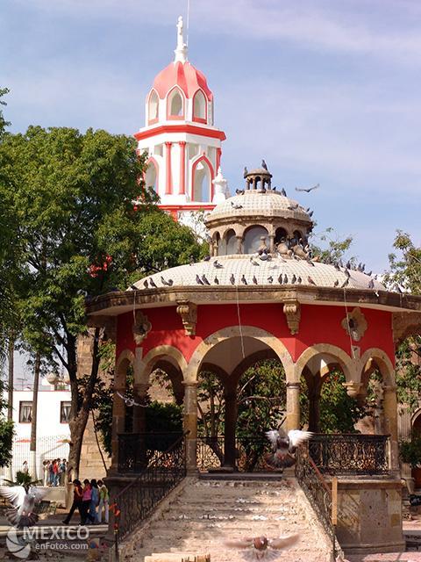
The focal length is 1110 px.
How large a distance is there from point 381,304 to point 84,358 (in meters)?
18.6

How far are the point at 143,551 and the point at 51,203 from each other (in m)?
11.3

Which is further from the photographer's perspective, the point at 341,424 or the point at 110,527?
the point at 341,424

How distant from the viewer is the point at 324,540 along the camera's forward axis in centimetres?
1880

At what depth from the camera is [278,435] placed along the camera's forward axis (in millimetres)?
20578

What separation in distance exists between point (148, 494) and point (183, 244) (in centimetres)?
1144

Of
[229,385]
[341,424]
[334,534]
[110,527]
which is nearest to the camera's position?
[334,534]

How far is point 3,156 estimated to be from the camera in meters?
21.5

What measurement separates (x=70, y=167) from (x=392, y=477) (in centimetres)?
1184

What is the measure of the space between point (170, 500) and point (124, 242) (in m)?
9.61

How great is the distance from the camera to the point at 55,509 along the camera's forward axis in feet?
109

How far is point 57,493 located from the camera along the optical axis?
3912cm

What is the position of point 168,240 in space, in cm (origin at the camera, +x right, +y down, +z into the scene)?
(-114, -111, 3036)

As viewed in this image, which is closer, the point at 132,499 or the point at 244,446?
the point at 132,499

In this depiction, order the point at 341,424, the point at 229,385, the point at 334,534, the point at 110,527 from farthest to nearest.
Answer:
the point at 341,424, the point at 229,385, the point at 110,527, the point at 334,534

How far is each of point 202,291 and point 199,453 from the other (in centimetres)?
797

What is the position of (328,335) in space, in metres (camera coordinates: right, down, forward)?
(2.34, 1.07, 22.05)

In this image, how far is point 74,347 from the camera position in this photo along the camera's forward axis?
29.7 meters

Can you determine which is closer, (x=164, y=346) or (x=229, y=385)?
(x=164, y=346)

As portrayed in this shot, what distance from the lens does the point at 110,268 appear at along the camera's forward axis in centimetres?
2909

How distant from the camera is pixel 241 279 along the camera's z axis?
21641mm

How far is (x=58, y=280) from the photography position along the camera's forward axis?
1096 inches

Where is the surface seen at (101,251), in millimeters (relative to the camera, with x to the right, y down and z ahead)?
(-2827, -761, 28797)
